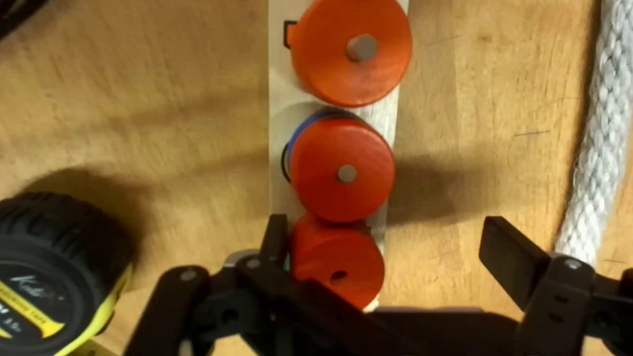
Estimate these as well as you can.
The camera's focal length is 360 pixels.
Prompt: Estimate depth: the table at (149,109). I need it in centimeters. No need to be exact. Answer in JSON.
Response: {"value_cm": 15}

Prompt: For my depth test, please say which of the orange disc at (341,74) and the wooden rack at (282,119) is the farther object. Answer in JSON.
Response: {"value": "wooden rack"}

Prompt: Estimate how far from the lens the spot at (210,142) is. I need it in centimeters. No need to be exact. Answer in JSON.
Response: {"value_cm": 16}

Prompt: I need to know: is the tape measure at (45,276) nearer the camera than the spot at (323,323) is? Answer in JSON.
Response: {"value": false}

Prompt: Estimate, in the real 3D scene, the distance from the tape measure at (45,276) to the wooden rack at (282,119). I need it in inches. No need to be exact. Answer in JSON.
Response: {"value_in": 4}

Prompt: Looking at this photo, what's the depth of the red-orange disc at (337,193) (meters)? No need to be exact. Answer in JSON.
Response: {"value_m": 0.13}

